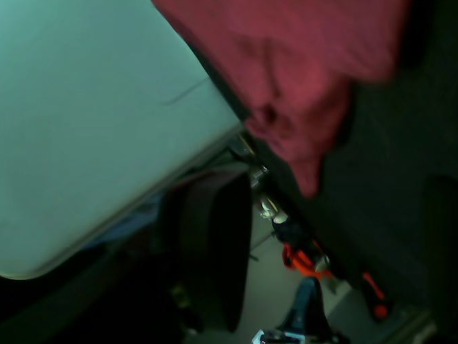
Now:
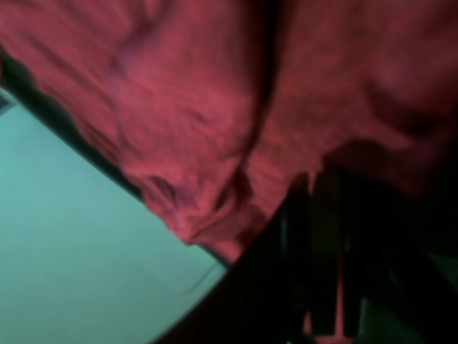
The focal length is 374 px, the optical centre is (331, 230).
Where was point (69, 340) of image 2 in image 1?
[27, 122]
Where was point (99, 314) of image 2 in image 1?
[62, 102]
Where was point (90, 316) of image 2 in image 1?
[52, 101]
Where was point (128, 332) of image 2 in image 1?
[94, 130]
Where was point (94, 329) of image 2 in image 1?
[55, 117]
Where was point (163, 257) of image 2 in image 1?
[144, 54]
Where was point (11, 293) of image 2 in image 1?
out of view
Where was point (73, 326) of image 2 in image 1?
[33, 108]
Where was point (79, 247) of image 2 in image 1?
[47, 18]
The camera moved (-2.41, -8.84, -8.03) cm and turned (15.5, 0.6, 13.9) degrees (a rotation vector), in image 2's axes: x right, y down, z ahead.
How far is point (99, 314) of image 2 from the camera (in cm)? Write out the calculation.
In image 1: (62, 102)
Lens distortion: small
Corrected for the turn = (62, 102) rotated by (-15.5, -0.6, -13.9) degrees = (54, 272)
Disparity in x = 54 − 99 = -45 px
Pixels from centre = 54 − 331 = -277 px
Depth = (focal length × move right − pixels from centre × move ahead) / disparity = (374 × (-2.41) − (-277) × (-8.03)) / (-45) = (-901.34 − 2224.31) / (-45) = -3125.65 / (-45) = 69.5 cm
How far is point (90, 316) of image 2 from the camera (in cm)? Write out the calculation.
In image 1: (52, 101)
Lens distortion: small
Corrected for the turn = (52, 101) rotated by (-15.5, -0.6, -13.9) degrees = (44, 274)
Disparity in x = 44 − 90 = -46 px
Pixels from centre = 44 − 331 = -287 px
Depth = (focal length × move right − pixels from centre × move ahead) / disparity = (374 × (-2.41) − (-287) × (-8.03)) / (-46) = (-901.34 − 2304.61) / (-46) = -3205.95 / (-46) = 69.7 cm
